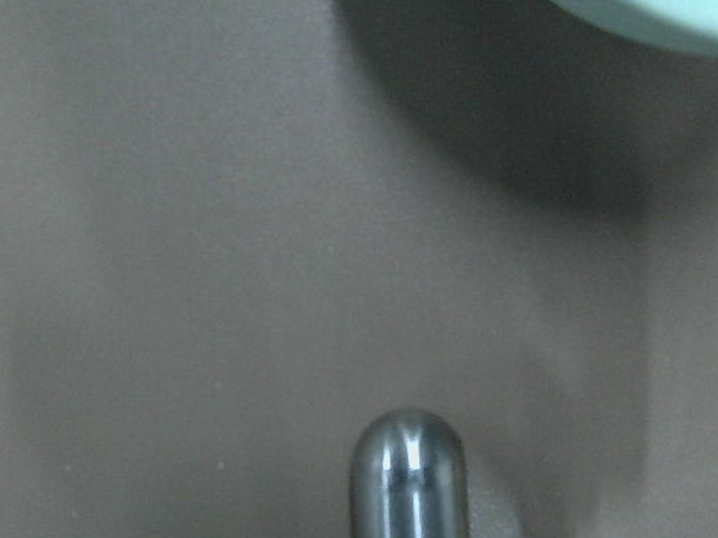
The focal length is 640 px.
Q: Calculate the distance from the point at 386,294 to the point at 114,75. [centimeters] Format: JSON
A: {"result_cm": 8}
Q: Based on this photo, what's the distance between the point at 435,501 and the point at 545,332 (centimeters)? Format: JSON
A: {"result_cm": 5}
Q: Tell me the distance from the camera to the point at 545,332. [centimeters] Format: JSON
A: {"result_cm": 15}
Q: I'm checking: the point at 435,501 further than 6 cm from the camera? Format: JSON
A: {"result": true}
